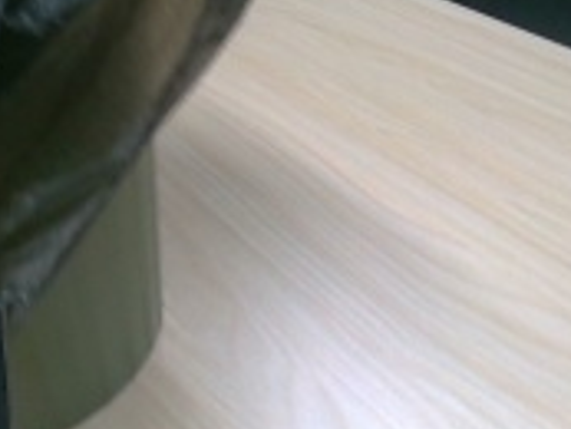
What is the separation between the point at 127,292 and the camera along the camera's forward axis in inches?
11.18

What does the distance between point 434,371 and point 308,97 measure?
9.42 inches

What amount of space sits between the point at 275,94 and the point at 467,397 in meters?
0.268

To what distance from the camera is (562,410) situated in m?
0.300

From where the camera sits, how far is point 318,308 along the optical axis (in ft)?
1.132

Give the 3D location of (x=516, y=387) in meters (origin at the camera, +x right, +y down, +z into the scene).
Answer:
(0.098, 0.074, 0.309)

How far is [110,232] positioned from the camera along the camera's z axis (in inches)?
10.22

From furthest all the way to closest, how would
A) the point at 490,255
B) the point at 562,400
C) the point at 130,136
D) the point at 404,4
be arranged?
1. the point at 404,4
2. the point at 490,255
3. the point at 562,400
4. the point at 130,136

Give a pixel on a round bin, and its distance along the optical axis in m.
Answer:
[100,305], 0.272 m

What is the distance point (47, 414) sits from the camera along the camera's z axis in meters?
0.276

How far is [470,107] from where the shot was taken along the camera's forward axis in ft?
1.594

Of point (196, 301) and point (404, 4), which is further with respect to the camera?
point (404, 4)

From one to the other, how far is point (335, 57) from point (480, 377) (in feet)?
0.977

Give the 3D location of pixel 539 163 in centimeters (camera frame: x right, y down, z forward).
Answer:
(14.8, -2.9, 43.8)

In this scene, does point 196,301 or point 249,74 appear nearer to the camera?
point 196,301

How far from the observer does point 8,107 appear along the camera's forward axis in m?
0.161

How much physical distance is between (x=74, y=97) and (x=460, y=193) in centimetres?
28.4

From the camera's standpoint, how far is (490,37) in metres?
0.562
